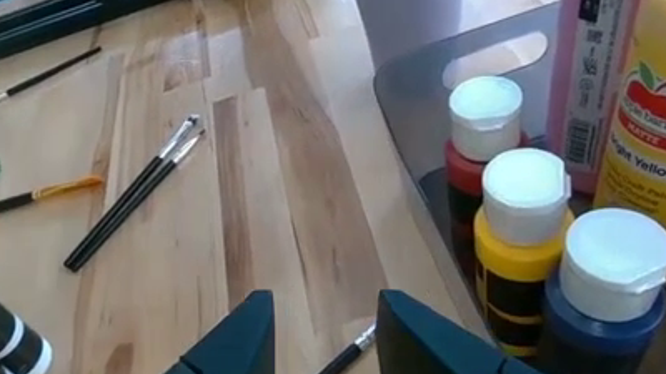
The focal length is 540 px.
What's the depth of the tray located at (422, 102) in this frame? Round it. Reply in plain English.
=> Somewhere near 29 centimetres.
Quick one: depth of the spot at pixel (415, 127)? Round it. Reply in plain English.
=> About 29 centimetres.
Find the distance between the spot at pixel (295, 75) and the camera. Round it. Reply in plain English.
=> Looks like 44 centimetres.
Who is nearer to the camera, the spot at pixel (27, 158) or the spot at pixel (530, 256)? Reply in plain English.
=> The spot at pixel (530, 256) is in front.
